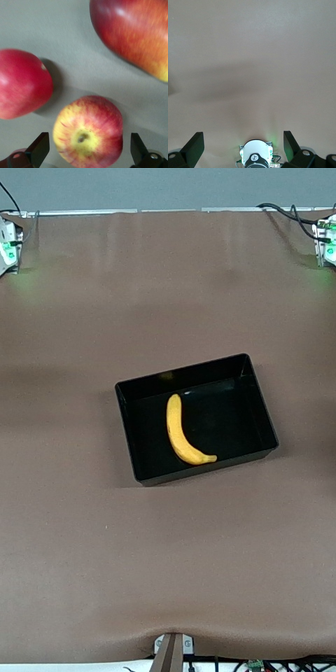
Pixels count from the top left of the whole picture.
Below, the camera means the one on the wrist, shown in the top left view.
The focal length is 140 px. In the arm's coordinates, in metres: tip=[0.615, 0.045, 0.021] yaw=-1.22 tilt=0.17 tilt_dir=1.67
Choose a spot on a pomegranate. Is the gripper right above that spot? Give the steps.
Pomegranate: pixel (14, 83)
Spot straight below the gripper: (89, 140)
Gap right in the image ~ -0.062 m
Gap up in the image ~ 0.069 m
Image right, in the arm's axes = (cos(yaw), sin(yaw)) = (cos(-1.22), sin(-1.22)) = (0.344, -0.939)
Image up, in the arm's axes = (-sin(yaw), cos(yaw)) = (0.939, 0.344)
Move = gap right * image right + gap up * image up = -0.062 * (0.344, -0.939) + 0.069 * (0.939, 0.344) = (0.043, 0.082) m
New position = tip + move = (0.615, 0.045) + (0.043, 0.082) = (0.658, 0.127) m
Length of the move = sqrt(0.043**2 + 0.082**2) = 0.093 m
Lined up (within 0.02 m)? 0.093 >= 0.02, so no
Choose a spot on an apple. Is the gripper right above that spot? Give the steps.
Apple: pixel (87, 137)
Spot straight below the gripper: (89, 140)
Gap right in the image ~ 0.007 m
Gap up in the image ~ 0.018 m
Image right, in the arm's axes = (cos(yaw), sin(yaw)) = (cos(-1.22), sin(-1.22)) = (0.344, -0.939)
Image up, in the arm's axes = (-sin(yaw), cos(yaw)) = (0.939, 0.344)
Move = gap right * image right + gap up * image up = 0.007 * (0.344, -0.939) + 0.018 * (0.939, 0.344) = (0.019, 0.000) m
New position = tip + move = (0.615, 0.045) + (0.019, 0.000) = (0.634, 0.045) m
Length of the move = sqrt(0.019**2 + 0.000**2) = 0.019 m
Lined up (within 0.02 m)? 0.019 < 0.02, so yes
